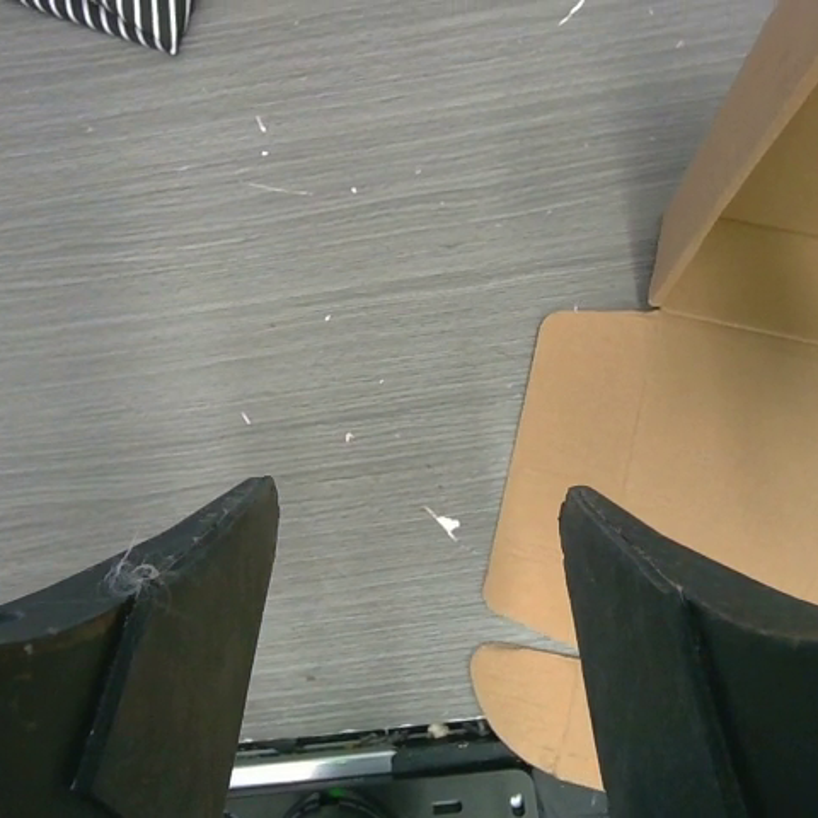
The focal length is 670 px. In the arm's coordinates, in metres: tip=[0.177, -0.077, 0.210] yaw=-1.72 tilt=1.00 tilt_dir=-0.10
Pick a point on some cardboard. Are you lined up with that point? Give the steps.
Cardboard: pixel (774, 416)
Where the gripper would land, going straight down: (439, 489)
Gap right in the image ≈ 0.171 m
Gap up in the image ≈ 0.039 m
Image right, in the arm's axes = (cos(yaw), sin(yaw)) = (cos(-1.72), sin(-1.72)) = (-0.149, -0.989)
Image up, in the arm's axes = (-sin(yaw), cos(yaw)) = (0.989, -0.149)
Move = gap right × image right + gap up × image up = 0.171 × (-0.149, -0.989) + 0.039 × (0.989, -0.149) = (0.013, -0.175) m
Target = tip + move = (0.177, -0.077) + (0.013, -0.175) = (0.190, -0.252) m
Length of the move = √(0.013² + (-0.175)²) = 0.175 m
Lined up (within 0.02 m)? 0.175 ≥ 0.02, so no
